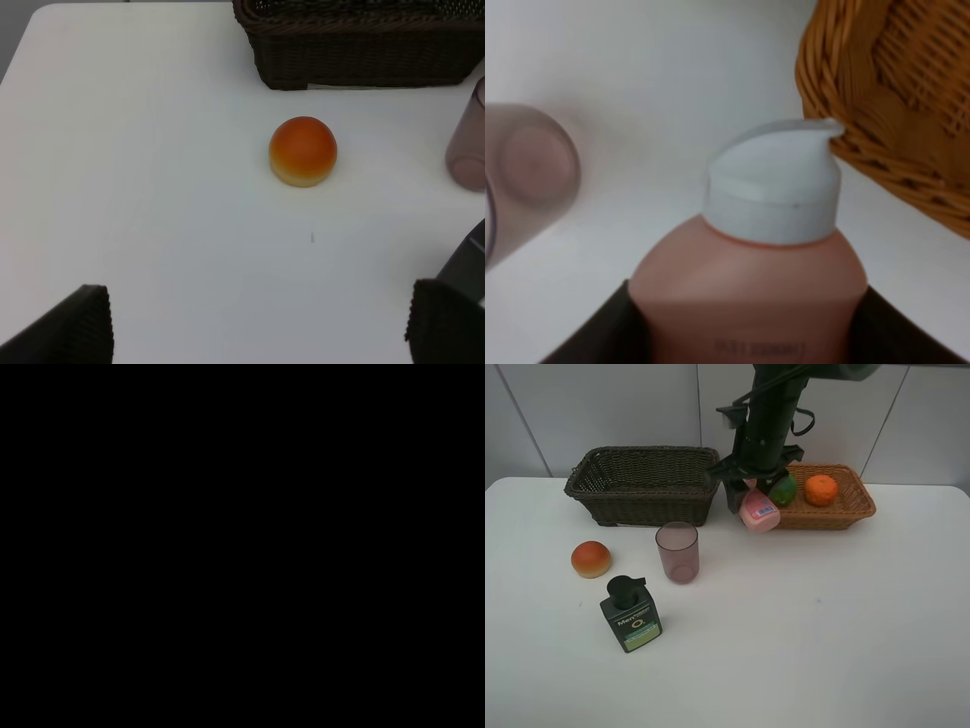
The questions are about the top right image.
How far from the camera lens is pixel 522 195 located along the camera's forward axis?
0.180m

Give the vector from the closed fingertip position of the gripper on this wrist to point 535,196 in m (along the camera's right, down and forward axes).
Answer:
(-0.084, -0.026, 0.073)

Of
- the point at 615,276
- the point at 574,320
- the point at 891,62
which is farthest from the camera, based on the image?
the point at 615,276

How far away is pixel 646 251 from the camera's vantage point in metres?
0.256

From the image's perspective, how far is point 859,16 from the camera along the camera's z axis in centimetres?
16.9

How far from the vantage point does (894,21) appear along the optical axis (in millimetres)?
217

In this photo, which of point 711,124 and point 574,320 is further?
point 711,124

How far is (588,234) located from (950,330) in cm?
20.6

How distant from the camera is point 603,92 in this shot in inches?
9.41

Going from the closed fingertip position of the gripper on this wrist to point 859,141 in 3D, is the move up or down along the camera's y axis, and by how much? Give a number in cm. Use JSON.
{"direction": "up", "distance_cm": 4.7}

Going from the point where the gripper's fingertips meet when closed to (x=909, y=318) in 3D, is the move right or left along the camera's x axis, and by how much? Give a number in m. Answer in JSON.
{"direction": "right", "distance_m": 0.035}

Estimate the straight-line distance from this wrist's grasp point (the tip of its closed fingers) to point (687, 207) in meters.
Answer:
0.135

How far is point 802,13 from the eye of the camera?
229mm

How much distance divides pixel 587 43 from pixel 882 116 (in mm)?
149

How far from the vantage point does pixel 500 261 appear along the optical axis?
0.581 ft

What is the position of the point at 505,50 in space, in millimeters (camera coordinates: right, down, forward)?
(-113, -69, 236)

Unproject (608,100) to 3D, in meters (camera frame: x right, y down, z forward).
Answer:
(-0.061, -0.044, 0.240)

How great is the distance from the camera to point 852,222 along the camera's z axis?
250 millimetres

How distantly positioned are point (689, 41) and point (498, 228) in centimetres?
12.9

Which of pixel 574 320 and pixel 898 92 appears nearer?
pixel 574 320

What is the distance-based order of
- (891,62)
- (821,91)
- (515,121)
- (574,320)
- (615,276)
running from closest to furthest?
(574,320)
(821,91)
(515,121)
(891,62)
(615,276)

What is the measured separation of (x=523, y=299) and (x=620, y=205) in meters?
0.080

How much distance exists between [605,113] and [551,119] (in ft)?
0.090

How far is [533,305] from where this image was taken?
26.4 centimetres

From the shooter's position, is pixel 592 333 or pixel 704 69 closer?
pixel 592 333

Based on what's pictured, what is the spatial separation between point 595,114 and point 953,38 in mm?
181

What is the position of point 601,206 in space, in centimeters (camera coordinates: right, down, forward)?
(-6.9, 1.2, 25.2)
